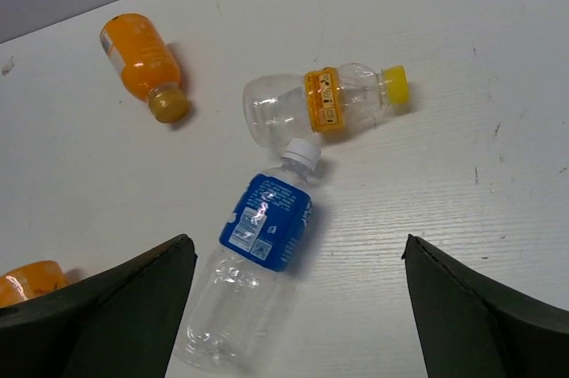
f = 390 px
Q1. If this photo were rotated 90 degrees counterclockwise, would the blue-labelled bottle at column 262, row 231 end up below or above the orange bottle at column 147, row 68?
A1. Above

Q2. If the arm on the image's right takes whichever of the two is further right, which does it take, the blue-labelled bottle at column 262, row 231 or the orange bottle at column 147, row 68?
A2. The blue-labelled bottle

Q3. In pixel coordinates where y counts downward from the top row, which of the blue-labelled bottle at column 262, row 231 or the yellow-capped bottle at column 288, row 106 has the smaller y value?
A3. The yellow-capped bottle

